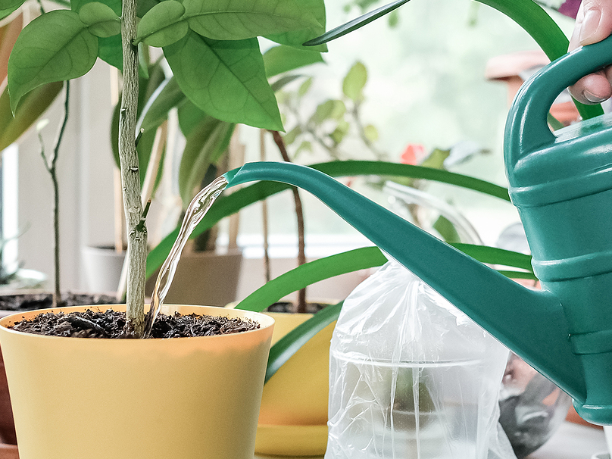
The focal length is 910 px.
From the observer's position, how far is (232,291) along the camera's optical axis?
36.6 inches

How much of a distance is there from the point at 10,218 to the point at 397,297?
673 mm

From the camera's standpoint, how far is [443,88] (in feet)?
5.02

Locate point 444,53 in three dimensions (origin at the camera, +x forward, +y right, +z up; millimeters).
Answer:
(1521, 232, 293)

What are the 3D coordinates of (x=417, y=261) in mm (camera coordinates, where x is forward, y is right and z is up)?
(436, 54, -16)

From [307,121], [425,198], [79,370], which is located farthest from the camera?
[307,121]

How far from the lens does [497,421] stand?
1.87 ft

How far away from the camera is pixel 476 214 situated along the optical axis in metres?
1.64

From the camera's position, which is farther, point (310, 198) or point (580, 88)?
point (310, 198)

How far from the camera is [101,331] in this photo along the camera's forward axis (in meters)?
0.45

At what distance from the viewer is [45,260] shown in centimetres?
111

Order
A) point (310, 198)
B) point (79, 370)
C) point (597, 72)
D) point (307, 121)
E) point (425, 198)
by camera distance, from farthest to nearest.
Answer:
point (310, 198) → point (307, 121) → point (425, 198) → point (597, 72) → point (79, 370)

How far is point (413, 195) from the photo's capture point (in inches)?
27.5

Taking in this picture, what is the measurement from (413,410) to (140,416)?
0.69ft

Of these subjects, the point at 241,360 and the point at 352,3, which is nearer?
the point at 241,360

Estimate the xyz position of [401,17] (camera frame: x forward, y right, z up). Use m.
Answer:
(1.48, 0.15, 0.34)

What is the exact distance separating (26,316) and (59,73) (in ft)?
0.43

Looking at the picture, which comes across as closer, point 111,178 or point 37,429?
point 37,429

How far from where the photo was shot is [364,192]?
1.40 metres

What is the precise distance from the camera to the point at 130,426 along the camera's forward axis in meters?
0.41

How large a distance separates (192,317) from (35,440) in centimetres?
11

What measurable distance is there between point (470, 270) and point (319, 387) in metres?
0.28

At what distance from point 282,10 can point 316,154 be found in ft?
3.19
